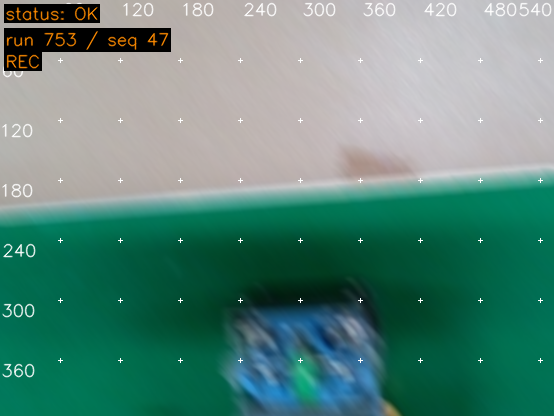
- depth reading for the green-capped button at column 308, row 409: 142 mm
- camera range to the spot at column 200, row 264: 166 mm
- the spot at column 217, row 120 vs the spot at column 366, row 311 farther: The spot at column 217, row 120
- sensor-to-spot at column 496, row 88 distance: 212 mm
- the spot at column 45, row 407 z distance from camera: 179 mm
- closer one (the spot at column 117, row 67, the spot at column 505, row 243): The spot at column 505, row 243
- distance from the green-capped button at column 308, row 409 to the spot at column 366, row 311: 29 mm
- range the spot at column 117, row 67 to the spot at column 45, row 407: 133 mm
